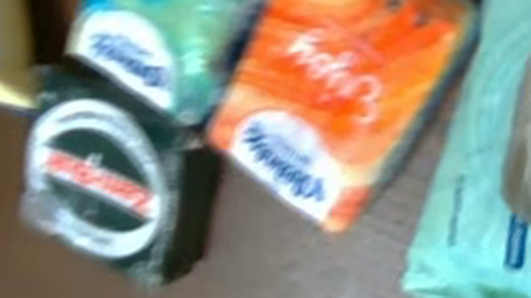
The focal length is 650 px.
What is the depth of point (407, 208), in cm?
20.6
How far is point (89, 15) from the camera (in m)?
0.193
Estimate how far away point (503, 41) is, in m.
0.148
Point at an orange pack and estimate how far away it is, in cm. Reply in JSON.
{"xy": [361, 39], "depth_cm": 16.9}
